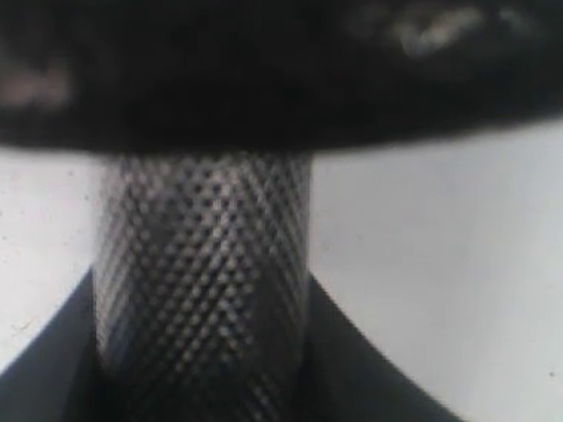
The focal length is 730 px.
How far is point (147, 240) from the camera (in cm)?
8.3
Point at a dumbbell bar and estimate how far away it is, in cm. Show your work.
Position in the image: (203, 283)
Edge pixels: (95, 329), (304, 329)
Size in pixels = 304 − 95 = 209 px
Real size ≈ 2.5 cm
Depth = focal length × real size ÷ size in pixels = 730 × 2.5 ÷ 209 = 8.7 cm
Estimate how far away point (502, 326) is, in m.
0.152
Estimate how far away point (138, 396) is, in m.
0.083
